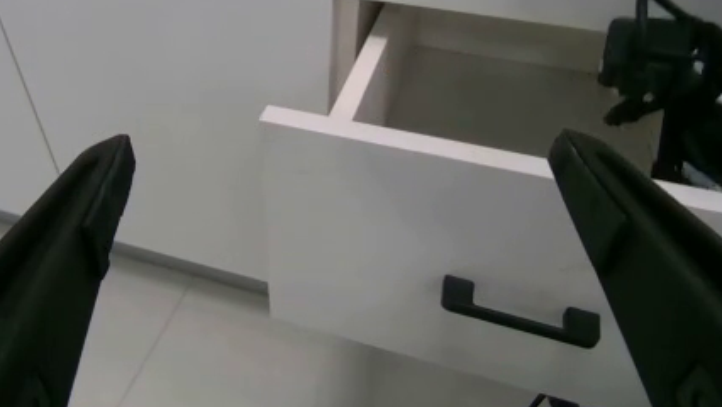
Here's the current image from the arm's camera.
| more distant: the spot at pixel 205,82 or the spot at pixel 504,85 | The spot at pixel 504,85. |
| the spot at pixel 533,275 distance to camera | 0.376 meters. |
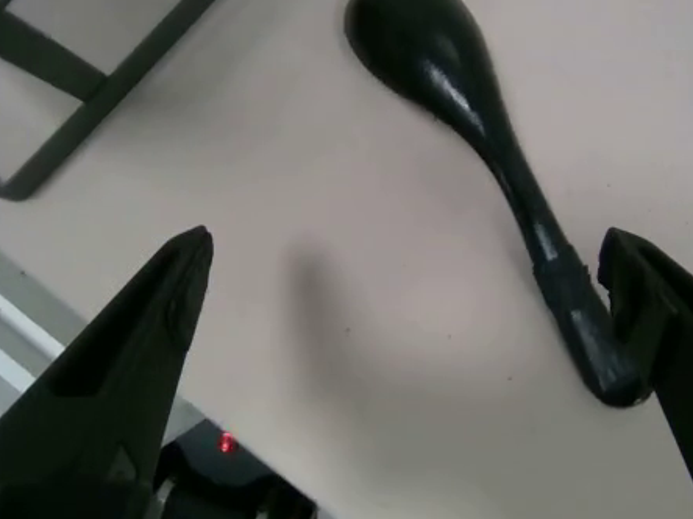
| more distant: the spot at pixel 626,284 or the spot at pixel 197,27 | The spot at pixel 197,27. |
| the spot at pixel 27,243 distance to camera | 0.184 meters. |
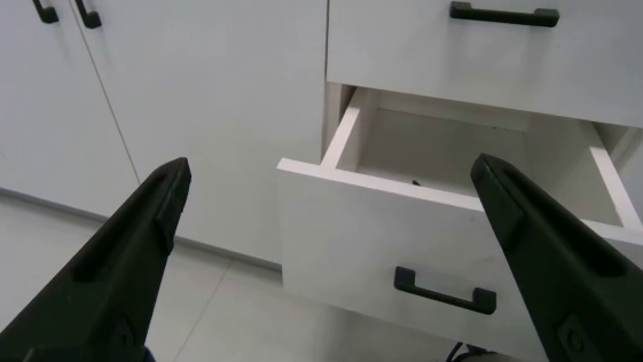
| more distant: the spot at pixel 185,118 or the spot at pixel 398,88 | The spot at pixel 185,118. |
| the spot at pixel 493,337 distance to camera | 0.437 meters. |
